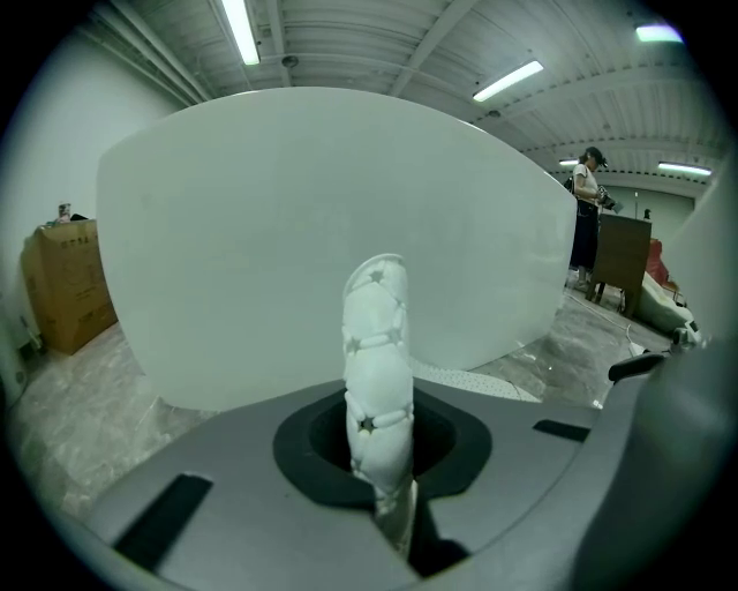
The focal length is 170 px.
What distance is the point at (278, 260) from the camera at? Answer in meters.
About 0.218m
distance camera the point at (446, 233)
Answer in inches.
About 10.5in
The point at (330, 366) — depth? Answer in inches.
About 11.9in
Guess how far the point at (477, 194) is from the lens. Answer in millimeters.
About 256mm
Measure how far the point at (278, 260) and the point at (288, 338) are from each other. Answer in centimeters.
About 12.6cm
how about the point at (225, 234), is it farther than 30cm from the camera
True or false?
False
